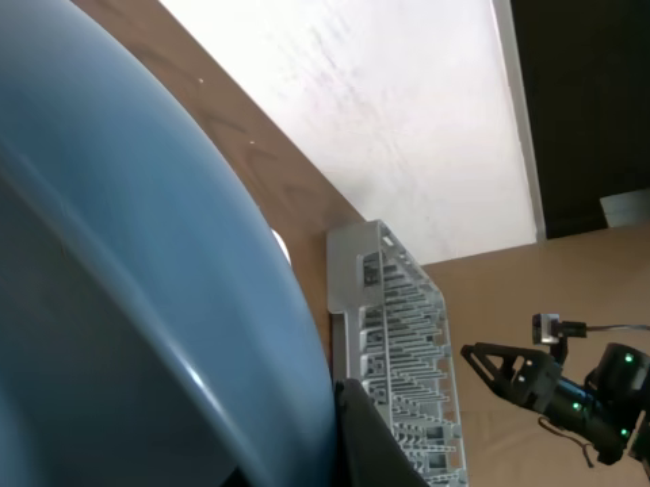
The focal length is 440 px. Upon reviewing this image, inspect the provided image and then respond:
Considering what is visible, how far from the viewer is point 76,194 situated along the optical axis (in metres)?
0.048

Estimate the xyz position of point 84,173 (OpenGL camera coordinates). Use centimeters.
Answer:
(-2.7, 0.8, -4.9)

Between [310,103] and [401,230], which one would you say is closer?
[310,103]

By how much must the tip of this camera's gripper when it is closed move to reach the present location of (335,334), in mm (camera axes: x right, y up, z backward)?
(18, -119, -641)

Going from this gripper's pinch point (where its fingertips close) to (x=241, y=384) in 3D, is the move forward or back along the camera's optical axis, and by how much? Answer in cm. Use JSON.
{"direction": "back", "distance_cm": 4.0}

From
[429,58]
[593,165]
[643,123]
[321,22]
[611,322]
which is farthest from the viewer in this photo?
[611,322]

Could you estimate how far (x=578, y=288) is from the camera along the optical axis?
3.553ft

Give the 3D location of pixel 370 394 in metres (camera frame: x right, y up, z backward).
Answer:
(0.070, -0.231, -0.671)

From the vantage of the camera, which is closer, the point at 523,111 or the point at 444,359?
the point at 523,111

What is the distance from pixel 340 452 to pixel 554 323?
0.581m

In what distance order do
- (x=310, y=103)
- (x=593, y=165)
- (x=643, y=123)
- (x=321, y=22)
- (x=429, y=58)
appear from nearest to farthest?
1. (x=321, y=22)
2. (x=429, y=58)
3. (x=310, y=103)
4. (x=643, y=123)
5. (x=593, y=165)

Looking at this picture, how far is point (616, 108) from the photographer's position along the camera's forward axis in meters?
0.731

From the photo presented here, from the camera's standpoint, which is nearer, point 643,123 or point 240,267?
point 240,267

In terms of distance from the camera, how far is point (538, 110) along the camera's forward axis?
2.373ft

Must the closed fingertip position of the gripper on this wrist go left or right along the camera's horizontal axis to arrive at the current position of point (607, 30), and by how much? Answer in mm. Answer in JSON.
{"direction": "right", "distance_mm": 383}

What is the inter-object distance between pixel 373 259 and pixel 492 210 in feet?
1.355

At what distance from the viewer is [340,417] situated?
2.98 inches

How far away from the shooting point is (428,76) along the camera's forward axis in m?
0.645

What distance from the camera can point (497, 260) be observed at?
120.8 cm

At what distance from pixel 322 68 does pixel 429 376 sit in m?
0.702

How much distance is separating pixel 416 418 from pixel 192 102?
0.755 meters

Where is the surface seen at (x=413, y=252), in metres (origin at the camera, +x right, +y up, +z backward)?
(0.244, -0.025, -1.213)

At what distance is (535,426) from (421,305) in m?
0.410

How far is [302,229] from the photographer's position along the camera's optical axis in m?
0.740

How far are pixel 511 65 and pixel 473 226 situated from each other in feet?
1.674

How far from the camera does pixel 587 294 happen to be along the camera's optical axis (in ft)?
3.514

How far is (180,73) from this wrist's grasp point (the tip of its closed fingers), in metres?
0.528
